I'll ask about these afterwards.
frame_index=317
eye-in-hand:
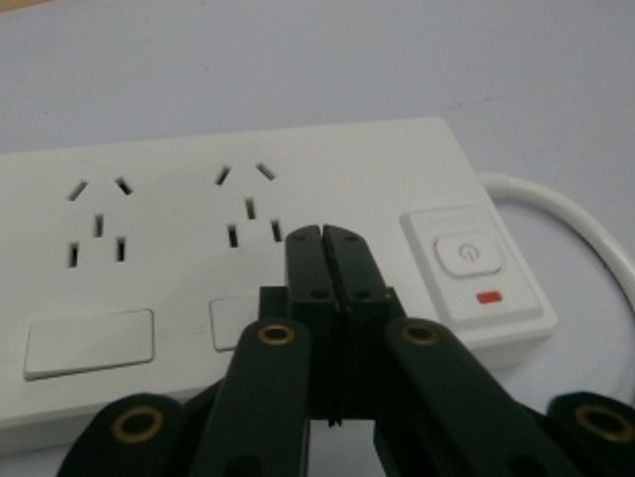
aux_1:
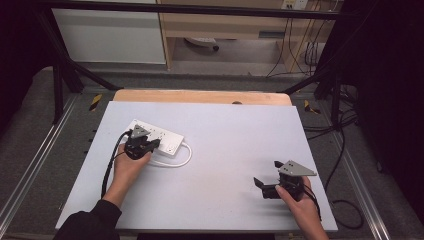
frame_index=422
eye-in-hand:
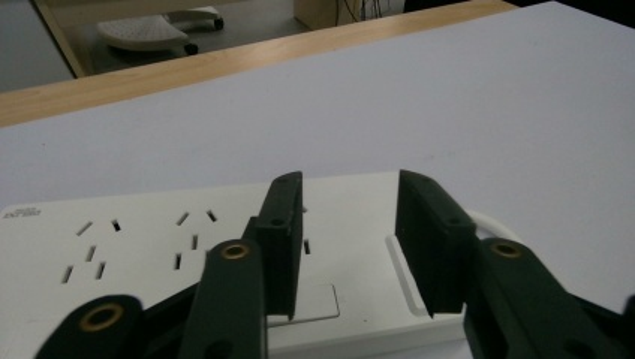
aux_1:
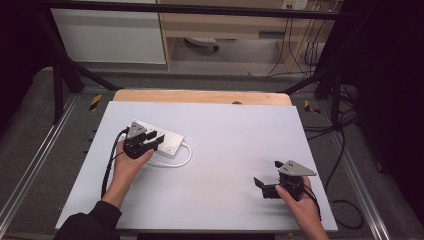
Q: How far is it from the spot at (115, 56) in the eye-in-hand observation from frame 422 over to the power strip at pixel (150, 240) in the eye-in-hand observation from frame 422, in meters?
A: approx. 1.796 meters
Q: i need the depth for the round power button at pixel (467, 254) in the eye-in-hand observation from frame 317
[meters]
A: approx. 0.130 meters
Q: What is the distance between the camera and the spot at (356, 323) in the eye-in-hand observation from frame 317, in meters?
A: approx. 0.079 meters
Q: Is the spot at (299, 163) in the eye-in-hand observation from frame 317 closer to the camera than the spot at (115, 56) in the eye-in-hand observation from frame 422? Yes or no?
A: yes
